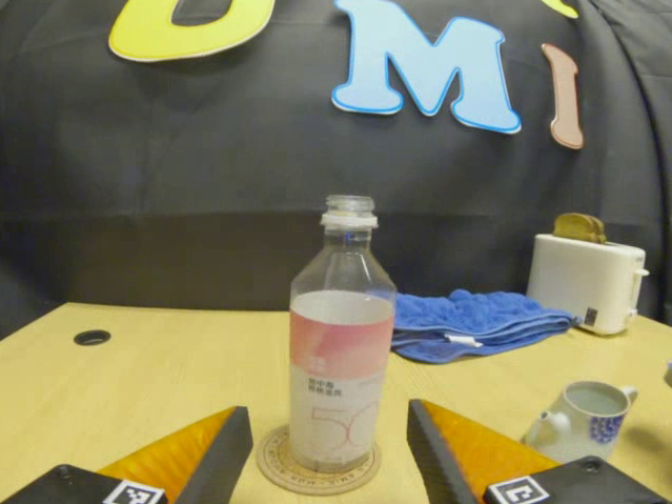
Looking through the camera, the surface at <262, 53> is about 48 cm away.
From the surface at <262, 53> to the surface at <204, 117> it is 17 cm.
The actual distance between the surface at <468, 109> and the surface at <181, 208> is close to 55 cm.
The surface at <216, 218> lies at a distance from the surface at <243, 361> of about 26 cm.
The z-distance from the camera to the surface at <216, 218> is 51 cm.
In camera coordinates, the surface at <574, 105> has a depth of 61 cm.
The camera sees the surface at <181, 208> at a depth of 49 cm.
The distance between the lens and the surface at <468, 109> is 56 cm.
